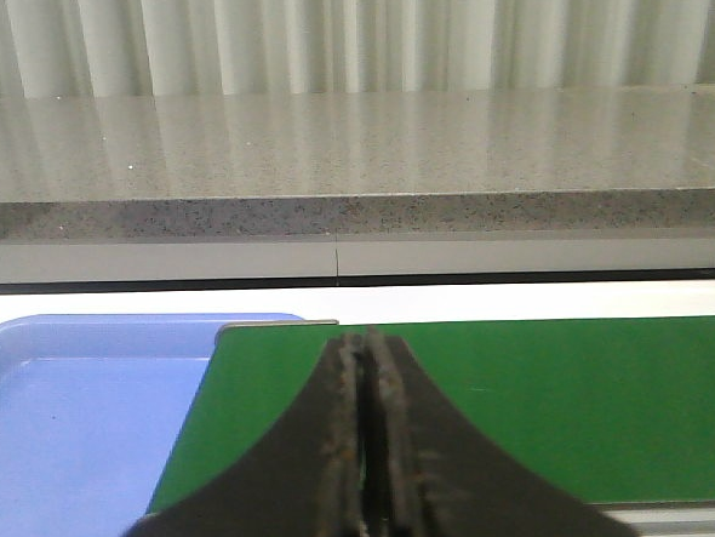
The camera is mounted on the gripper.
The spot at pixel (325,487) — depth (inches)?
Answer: Maybe 2.5 in.
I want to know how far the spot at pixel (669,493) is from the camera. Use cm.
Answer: About 25.4 cm from the camera.
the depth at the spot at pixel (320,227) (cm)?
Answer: It's about 55.5 cm away.
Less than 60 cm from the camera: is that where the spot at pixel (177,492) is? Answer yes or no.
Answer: Yes
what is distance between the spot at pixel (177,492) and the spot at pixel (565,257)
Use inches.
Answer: They're about 16.7 in apart.
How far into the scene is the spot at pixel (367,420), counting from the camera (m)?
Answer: Roughly 0.100 m from the viewpoint.
